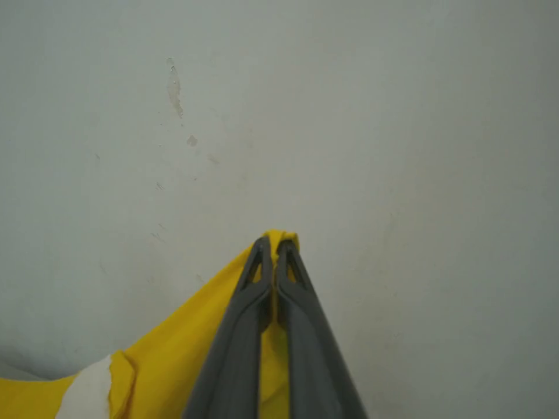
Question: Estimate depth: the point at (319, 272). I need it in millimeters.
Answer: Approximately 484mm.

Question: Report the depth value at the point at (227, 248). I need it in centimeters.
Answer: Approximately 50.0cm.

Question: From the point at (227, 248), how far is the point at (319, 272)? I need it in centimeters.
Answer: Approximately 16.3cm.

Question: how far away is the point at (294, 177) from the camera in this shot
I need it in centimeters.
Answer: Approximately 45.4cm.

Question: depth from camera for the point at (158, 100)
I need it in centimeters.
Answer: Approximately 46.6cm.

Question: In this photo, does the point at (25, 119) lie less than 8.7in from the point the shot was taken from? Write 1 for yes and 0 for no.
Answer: 0

